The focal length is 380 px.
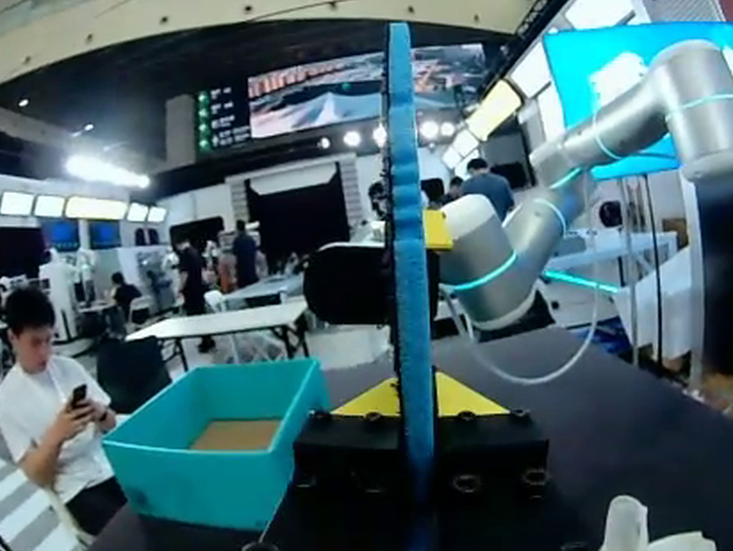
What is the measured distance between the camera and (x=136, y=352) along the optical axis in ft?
5.618

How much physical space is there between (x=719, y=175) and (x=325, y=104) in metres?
6.329

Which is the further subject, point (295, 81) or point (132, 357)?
point (295, 81)

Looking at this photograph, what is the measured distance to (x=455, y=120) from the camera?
227.56 inches

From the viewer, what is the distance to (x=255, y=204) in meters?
5.743

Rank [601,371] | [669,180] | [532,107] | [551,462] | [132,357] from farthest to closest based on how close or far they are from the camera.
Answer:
[532,107] > [669,180] > [132,357] > [601,371] > [551,462]

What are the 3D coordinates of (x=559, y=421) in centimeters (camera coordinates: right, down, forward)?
(31.8, 26.4, 55.6)

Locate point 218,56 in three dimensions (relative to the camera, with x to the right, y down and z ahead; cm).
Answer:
(-269.9, -359.8, 532.9)

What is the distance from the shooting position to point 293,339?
7.993 feet

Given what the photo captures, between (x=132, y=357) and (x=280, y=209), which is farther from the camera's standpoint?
(x=280, y=209)

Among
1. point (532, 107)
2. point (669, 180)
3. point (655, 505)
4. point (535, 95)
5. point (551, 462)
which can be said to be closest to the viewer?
point (655, 505)

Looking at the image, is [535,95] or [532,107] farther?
[532,107]

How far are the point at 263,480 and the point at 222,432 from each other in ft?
1.249

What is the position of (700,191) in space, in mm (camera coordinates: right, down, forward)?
(1649, -373, 1302)

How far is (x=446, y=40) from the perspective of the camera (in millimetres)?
5419

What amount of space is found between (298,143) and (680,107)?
630.2 centimetres

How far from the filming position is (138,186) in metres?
6.079

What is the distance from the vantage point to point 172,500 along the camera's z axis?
42.5 cm

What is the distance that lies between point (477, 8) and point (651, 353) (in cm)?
567.7

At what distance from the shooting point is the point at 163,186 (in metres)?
6.177

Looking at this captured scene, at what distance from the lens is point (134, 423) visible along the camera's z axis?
0.519 meters

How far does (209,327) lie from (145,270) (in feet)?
14.384

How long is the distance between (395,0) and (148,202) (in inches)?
219.88
